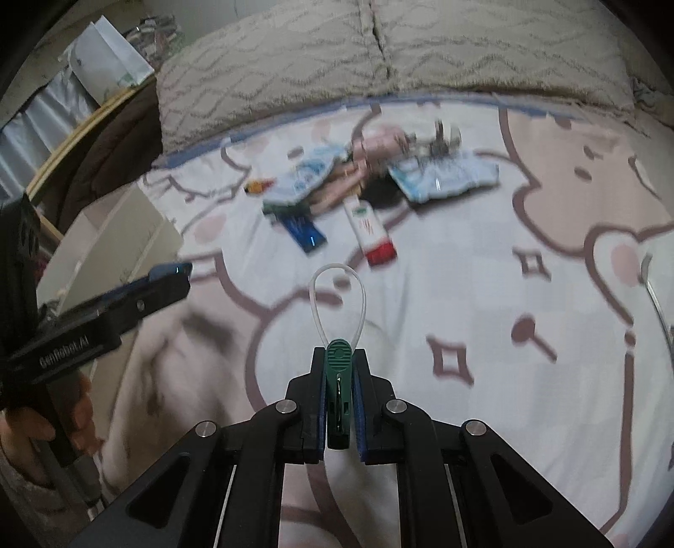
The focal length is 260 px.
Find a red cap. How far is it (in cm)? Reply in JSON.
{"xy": [384, 252], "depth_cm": 18.7}
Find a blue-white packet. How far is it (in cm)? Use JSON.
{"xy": [447, 175], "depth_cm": 20.1}
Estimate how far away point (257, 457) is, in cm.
5.6
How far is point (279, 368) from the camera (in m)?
0.171
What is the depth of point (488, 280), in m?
0.158
